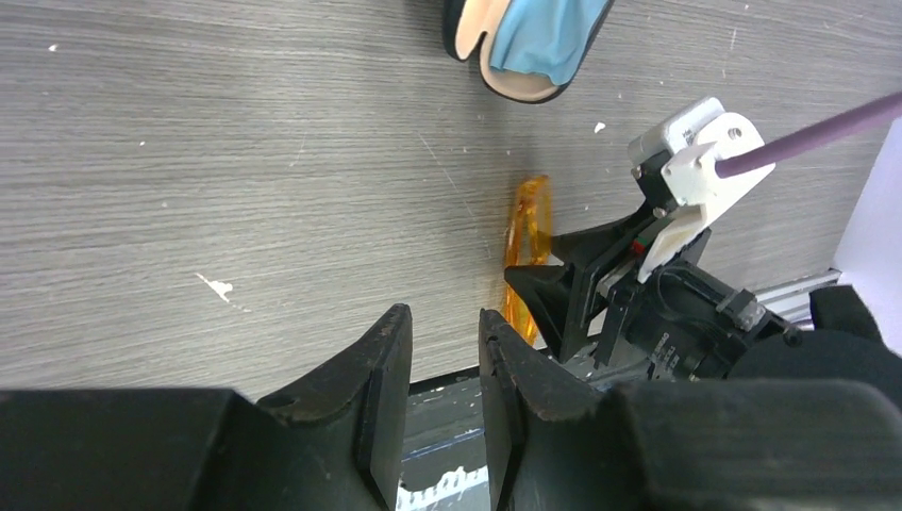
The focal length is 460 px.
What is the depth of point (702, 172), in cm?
19.1
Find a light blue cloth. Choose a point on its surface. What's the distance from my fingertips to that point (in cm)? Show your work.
Where the fingertips would meet: at (443, 313), depth ≈ 14.9 cm
Light blue cloth: at (543, 34), depth ≈ 25.9 cm
Ahead = object depth - fingertip depth = 25.9 - 14.9 = 11.0 cm
Right of the fingertips ≈ 5.5 cm
Down from the fingertips ≈ -14.4 cm
Straight-line distance = √(ahead² + right² + down²) = √(11.0² + 5.5² + (-14.4)²) = 18.9 cm
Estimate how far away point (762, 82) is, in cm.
41.9
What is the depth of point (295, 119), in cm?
24.0
